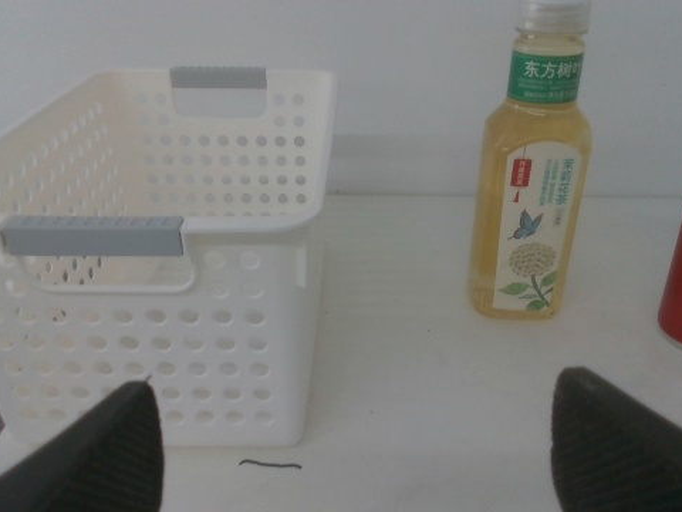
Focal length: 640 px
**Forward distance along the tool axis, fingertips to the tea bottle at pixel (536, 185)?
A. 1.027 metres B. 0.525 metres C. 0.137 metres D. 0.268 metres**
D

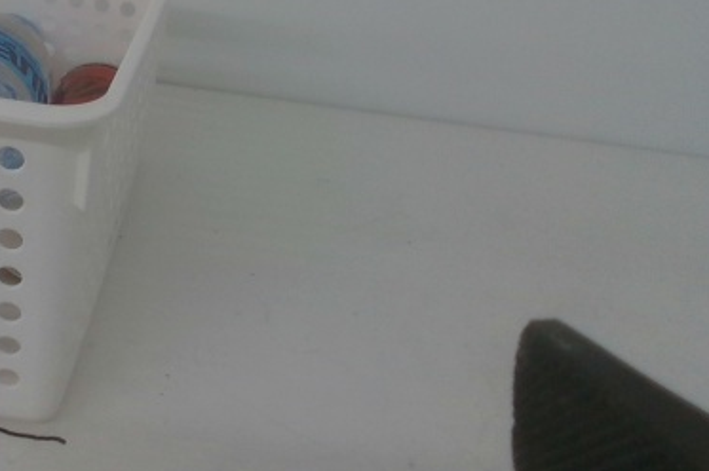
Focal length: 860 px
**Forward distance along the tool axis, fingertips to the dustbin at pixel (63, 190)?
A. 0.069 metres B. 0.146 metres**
B

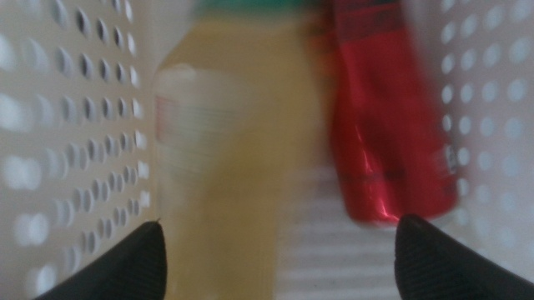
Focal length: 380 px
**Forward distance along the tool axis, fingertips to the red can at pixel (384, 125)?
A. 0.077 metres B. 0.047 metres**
A

